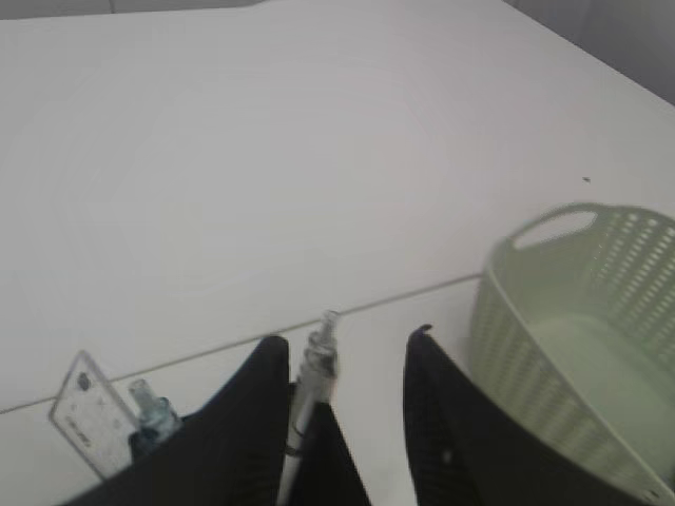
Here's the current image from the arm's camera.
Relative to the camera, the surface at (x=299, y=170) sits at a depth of 48.3 cm.
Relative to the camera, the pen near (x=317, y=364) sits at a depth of 18.2 cm.
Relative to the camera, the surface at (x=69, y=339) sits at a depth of 32.7 cm.
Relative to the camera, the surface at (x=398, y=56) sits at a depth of 69.7 cm.
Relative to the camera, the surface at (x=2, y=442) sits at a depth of 27.7 cm.
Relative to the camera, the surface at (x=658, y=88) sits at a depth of 78.3 cm.
